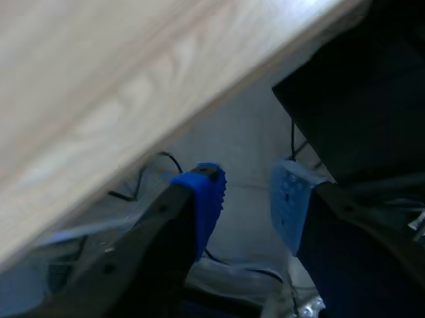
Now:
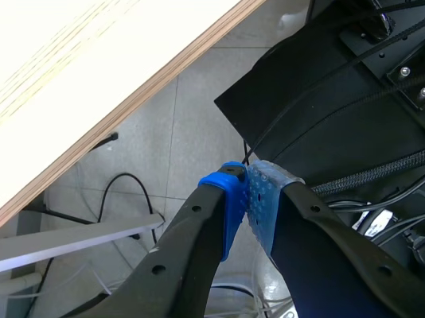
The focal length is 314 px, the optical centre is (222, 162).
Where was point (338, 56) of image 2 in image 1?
[409, 48]
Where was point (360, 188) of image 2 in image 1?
[422, 188]
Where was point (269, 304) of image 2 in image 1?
[298, 291]
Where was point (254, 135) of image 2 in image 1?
[312, 127]
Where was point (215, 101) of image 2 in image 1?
[273, 89]
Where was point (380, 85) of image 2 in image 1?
out of view
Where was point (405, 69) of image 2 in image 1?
out of view
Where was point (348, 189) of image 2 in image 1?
[410, 187]
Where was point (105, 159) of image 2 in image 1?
hidden
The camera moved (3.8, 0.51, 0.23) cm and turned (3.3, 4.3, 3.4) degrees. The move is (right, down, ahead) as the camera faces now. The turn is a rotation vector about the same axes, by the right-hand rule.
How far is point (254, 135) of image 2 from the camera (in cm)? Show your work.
In image 1: (312, 127)
Lens distortion: small
Without the rotation = (312, 127) rotated by (-3.3, -4.3, -3.4) degrees = (285, 141)
Parallax in x = 285 - 254 = 31 px
Pixels from centre = 285 - 222 = 63 px
Depth = (focal length * move right - pixels from centre * move ahead) / parallax = (314 * 3.8 - 63 * 0.23) / 31 = (1193.2 - 14.49) / 31 = 1178.71 / 31 = 38.0 cm
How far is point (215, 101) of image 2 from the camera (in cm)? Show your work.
In image 1: (273, 89)
Lens distortion: small
Without the rotation = (273, 89) rotated by (-3.3, -4.3, -3.4) degrees = (245, 106)
Parallax in x = 245 - 215 = 30 px
Pixels from centre = 245 - 222 = 23 px
Depth = (focal length * move right - pixels from centre * move ahead) / parallax = (314 * 3.8 - 23 * 0.23) / 30 = (1193.2 - 5.29) / 30 = 1187.91 / 30 = 39.6 cm
